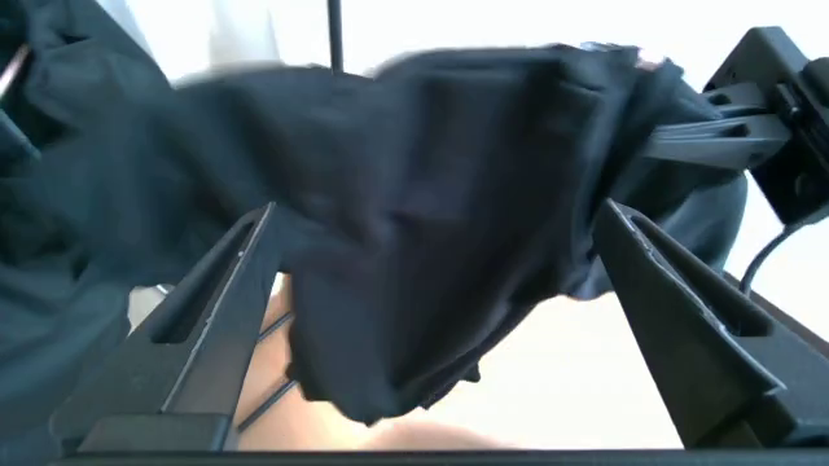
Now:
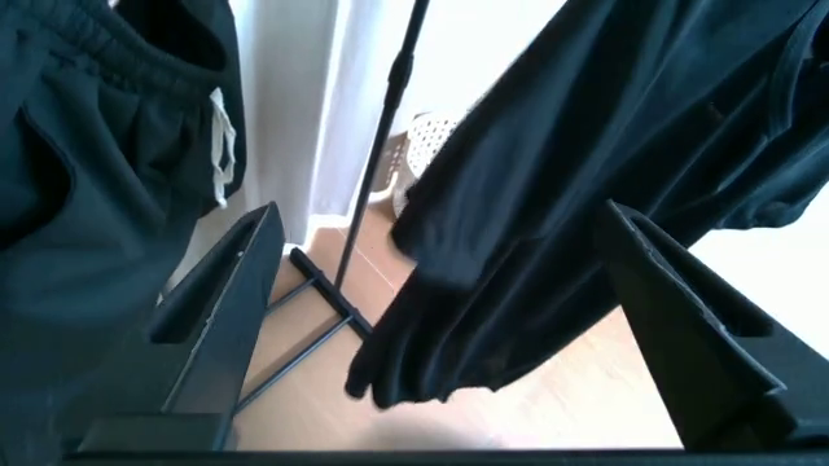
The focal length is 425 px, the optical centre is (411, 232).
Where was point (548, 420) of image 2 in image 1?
[571, 412]
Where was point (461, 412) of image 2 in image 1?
[478, 407]
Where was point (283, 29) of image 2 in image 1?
[235, 63]
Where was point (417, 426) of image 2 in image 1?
[432, 423]
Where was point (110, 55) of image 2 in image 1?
out of view
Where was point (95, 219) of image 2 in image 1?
out of view
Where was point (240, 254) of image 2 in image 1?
on the gripper
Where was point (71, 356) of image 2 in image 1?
out of view
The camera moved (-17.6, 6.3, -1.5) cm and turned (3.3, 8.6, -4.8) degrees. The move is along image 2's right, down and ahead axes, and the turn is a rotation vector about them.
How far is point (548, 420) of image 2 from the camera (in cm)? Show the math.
Same point in image 1: (571, 412)
Lens distortion: small
Corrected for the turn = (571, 412) rotated by (-3.3, -8.6, 4.8) degrees = (489, 443)
Parallax in x = 489 - 548 = -59 px
Pixels from centre = 489 - 411 = 78 px
Depth = (focal length * move right - pixels from centre * move ahead) / parallax = (425 * (-17.6) - 78 * (-1.5)) / (-59) = (-7480 - (-117)) / (-59) = -7363 / (-59) = 124.8 cm
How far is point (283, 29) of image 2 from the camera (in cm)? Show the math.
Same point in image 1: (235, 63)
Lens distortion: small
Corrected for the turn = (235, 63) rotated by (-3.3, -8.6, 4.8) degrees = (175, 62)
Parallax in x = 175 - 283 = -108 px
Pixels from centre = 175 - 411 = -236 px
Depth = (focal length * move right - pixels from centre * move ahead) / parallax = (425 * (-17.6) - (-236) * (-1.5)) / (-108) = (-7480 - 354) / (-108) = -7834 / (-108) = 72.5 cm
